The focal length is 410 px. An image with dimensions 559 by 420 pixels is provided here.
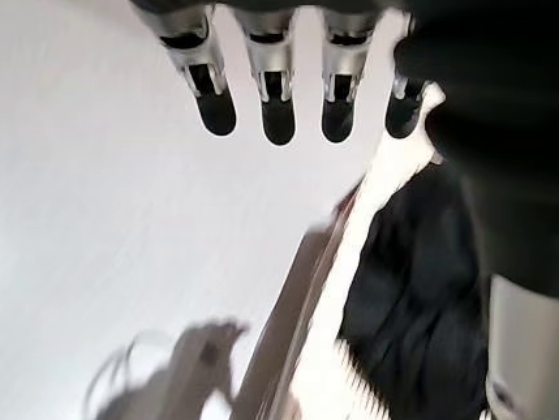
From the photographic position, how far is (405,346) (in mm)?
324

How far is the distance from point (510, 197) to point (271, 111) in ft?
0.405

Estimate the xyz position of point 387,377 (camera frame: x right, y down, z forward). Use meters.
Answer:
(0.089, 0.138, 0.323)

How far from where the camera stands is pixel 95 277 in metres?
0.703

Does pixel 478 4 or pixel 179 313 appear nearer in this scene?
pixel 478 4

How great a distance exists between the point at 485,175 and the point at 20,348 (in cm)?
74.4

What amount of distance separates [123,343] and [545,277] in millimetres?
696

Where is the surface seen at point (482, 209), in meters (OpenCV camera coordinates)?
(0.034, 0.000, 0.069)

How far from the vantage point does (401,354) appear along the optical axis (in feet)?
1.060

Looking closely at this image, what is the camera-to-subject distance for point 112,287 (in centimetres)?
70.0

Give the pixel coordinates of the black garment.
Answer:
[417, 303]

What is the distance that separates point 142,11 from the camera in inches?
3.62

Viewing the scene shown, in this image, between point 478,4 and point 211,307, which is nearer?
point 478,4

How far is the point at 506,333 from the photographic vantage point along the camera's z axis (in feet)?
0.262

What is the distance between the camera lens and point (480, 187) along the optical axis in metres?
0.066

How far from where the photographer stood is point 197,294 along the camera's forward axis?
0.725m
